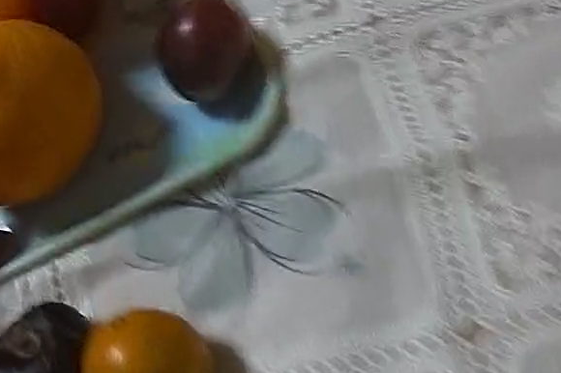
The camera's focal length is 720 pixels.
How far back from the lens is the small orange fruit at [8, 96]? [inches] 8.7 inches
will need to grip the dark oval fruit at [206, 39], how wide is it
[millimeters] 32 millimeters
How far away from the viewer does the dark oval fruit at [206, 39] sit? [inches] 9.6 inches
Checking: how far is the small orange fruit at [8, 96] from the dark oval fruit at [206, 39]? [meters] 0.072 meters
